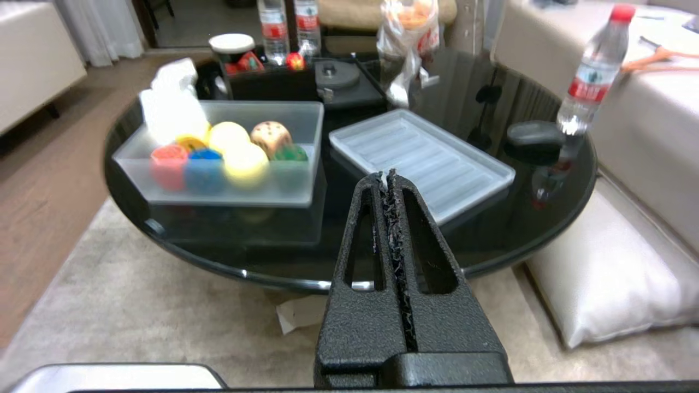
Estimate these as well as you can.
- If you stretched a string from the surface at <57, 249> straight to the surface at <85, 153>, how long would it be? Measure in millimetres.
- 526 millimeters.
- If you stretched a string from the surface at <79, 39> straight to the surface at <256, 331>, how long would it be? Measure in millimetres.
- 2087 millimeters.
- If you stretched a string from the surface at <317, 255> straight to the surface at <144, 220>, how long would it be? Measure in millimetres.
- 247 millimeters.
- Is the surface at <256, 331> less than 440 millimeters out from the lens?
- No.
